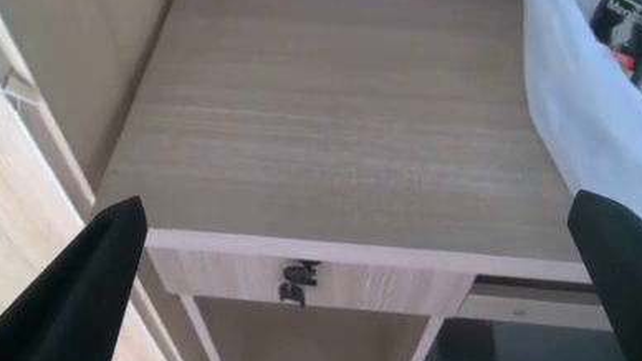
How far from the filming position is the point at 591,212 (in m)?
0.12

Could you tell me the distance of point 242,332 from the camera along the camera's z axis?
95.9 centimetres

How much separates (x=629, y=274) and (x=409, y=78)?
456mm

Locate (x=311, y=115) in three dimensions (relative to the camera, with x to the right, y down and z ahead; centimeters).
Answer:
(-0.9, -5.8, 50.9)

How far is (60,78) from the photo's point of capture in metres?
0.42

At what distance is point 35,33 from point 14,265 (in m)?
0.30

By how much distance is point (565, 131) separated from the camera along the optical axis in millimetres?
444

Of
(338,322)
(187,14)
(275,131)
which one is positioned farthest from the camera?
(338,322)

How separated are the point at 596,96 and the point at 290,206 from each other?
0.24m

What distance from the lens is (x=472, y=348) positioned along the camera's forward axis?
44.03 inches

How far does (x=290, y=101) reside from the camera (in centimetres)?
51.8

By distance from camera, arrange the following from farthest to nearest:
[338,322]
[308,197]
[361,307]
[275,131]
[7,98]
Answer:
1. [338,322]
2. [361,307]
3. [275,131]
4. [308,197]
5. [7,98]

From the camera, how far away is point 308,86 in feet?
1.75

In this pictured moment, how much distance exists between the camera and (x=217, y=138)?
0.49m

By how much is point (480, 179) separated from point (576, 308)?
0.545ft

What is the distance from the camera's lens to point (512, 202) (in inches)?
17.90

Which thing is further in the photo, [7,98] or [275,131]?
[275,131]

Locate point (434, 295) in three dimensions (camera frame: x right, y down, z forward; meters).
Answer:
(0.107, 0.109, 0.513)

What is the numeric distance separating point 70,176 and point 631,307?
44.1 centimetres

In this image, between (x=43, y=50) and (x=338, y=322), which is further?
(x=338, y=322)

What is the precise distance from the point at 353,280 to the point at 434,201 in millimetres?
110

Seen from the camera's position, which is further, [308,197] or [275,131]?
[275,131]

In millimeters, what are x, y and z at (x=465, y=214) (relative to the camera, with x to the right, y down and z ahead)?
(116, 28, 444)
